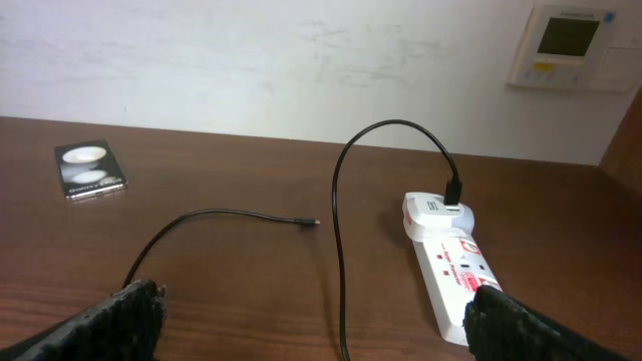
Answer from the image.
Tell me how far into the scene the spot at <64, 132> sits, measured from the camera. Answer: 22.4 in
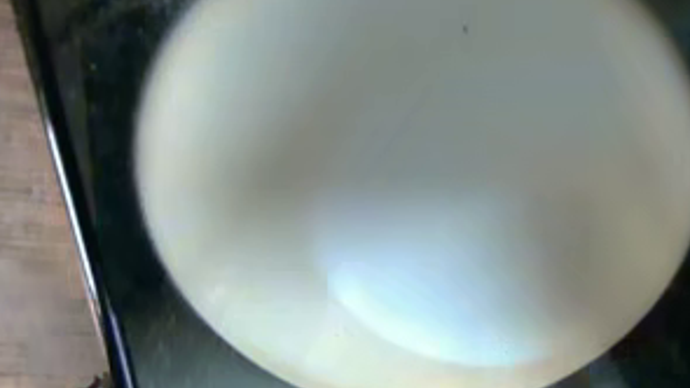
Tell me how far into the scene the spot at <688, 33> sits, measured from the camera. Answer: 2.6 in
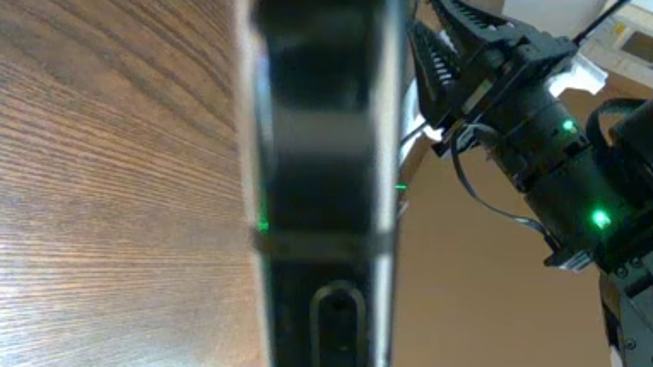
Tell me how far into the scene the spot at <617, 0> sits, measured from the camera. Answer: 26.6 in
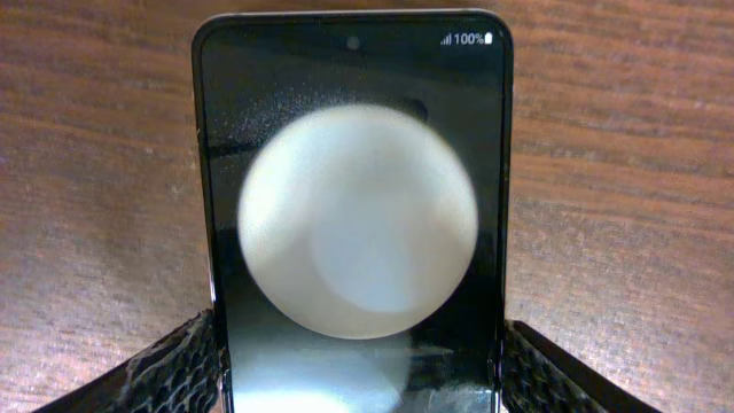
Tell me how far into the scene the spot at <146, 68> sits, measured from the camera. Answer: 3.5 in
